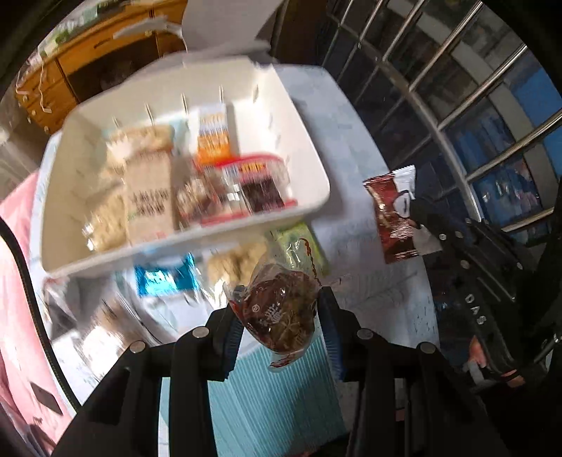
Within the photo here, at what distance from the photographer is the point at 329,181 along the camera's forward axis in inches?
10.86

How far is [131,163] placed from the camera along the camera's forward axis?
19.7 cm

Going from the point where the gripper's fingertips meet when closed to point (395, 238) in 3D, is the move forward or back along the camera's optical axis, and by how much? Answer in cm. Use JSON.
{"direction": "forward", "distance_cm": 3.8}

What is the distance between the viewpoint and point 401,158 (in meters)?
0.469

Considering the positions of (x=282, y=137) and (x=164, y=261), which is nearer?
(x=164, y=261)

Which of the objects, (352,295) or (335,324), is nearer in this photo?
(335,324)

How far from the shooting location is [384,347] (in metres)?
0.066

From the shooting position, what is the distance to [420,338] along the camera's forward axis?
27.1 cm

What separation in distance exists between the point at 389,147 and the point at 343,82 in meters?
0.301

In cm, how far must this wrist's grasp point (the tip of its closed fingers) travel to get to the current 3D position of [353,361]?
7.1

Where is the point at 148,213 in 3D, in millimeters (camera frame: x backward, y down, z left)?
(-197, -25, 137)

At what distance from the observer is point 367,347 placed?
67 mm

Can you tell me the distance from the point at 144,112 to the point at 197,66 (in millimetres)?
110

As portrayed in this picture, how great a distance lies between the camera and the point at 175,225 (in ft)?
0.681

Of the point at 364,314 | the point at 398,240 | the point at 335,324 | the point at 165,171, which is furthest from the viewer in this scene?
the point at 364,314

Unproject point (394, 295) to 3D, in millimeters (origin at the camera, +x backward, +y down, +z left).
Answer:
(-276, 85, -167)

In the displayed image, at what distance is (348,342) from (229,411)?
0.207m

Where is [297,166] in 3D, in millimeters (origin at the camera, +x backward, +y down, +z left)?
(-248, -84, -22)

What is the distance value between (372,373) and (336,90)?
443mm

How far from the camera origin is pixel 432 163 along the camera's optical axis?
0.376 m

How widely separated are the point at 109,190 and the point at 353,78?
70.5 cm

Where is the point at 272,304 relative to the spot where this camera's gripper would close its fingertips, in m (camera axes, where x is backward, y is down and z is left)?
(0.032, -0.004, 0.003)

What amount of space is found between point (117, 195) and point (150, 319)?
159 millimetres

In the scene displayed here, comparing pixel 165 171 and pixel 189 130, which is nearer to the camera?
pixel 165 171

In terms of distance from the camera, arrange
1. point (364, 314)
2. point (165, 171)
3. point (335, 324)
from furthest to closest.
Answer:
point (364, 314) → point (165, 171) → point (335, 324)

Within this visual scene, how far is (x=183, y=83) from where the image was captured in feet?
0.757

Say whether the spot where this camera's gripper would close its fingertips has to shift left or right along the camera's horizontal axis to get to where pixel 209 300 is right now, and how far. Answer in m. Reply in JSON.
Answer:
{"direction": "left", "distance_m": 0.075}
